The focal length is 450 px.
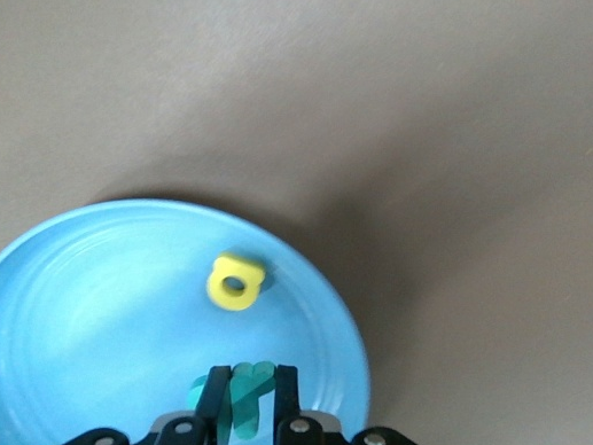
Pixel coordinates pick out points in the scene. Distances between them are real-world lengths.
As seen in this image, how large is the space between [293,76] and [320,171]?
0.143 feet

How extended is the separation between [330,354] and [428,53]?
144mm

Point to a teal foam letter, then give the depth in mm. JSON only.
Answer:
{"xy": [250, 395], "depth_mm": 147}

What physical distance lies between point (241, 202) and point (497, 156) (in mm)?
119

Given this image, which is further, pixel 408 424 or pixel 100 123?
pixel 408 424

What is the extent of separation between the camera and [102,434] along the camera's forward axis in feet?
0.357

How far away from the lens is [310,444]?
0.110 metres

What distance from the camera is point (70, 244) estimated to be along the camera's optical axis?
19.9 centimetres

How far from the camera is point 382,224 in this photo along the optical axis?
21.3 centimetres

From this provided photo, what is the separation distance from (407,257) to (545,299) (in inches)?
2.95

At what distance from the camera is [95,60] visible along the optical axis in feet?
0.618

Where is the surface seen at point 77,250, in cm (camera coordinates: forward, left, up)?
(20.1, 10.2, -1.3)

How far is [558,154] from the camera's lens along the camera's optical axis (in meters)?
0.206

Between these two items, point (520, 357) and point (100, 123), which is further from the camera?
point (520, 357)

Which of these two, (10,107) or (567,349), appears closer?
(10,107)

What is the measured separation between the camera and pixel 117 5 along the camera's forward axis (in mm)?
183

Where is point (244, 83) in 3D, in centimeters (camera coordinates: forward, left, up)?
(19.3, 2.3, 6.1)

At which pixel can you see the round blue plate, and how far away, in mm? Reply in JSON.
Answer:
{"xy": [48, 324], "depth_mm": 214}

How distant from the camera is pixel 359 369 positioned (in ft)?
0.687
